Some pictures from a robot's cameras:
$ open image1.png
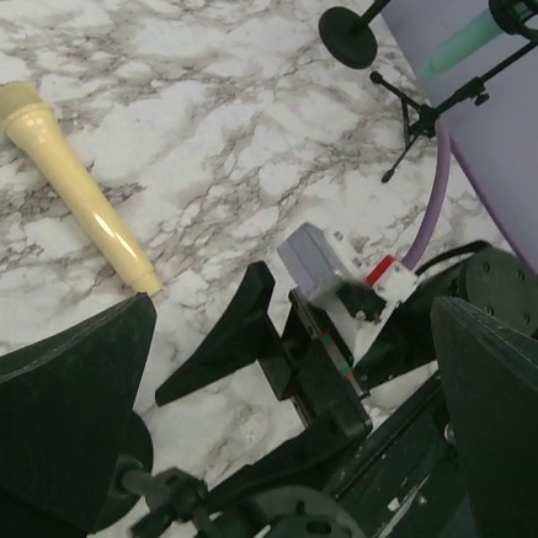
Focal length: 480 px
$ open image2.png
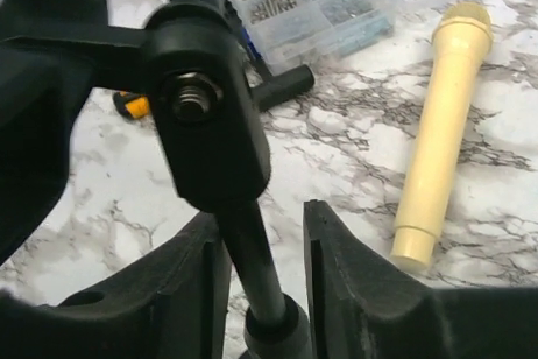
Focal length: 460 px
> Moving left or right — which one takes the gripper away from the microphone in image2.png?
Left
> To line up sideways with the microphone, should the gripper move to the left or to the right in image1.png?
Left
